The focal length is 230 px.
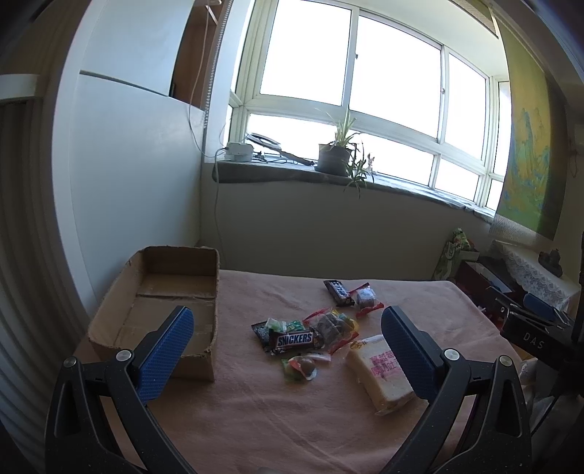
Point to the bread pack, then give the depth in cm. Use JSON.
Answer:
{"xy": [381, 372], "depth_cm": 23.6}

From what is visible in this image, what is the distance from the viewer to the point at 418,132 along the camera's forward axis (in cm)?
145.1

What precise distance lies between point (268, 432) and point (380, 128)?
1.811m

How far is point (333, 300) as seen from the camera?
430 mm

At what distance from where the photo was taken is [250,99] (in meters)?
1.315

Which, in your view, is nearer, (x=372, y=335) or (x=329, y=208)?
(x=372, y=335)

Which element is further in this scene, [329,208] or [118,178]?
[329,208]

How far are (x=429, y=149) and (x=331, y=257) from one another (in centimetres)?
143.1

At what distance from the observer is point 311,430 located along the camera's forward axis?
0.185m

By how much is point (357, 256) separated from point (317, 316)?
24.70 inches

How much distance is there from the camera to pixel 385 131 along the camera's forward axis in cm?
145.6

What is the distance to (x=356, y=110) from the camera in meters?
1.416

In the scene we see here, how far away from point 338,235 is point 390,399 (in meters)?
0.745

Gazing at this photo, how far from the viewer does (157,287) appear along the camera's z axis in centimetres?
37.0

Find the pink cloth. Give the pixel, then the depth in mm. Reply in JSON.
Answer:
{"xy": [256, 412], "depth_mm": 201}

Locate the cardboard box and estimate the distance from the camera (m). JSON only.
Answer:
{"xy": [161, 310], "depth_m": 0.323}

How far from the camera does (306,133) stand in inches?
57.44

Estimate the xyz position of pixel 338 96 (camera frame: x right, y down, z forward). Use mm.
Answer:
(367, -1060, 1359)

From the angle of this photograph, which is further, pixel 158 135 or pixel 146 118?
pixel 158 135

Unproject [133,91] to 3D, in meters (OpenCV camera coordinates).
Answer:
(-0.291, -0.285, 0.275)
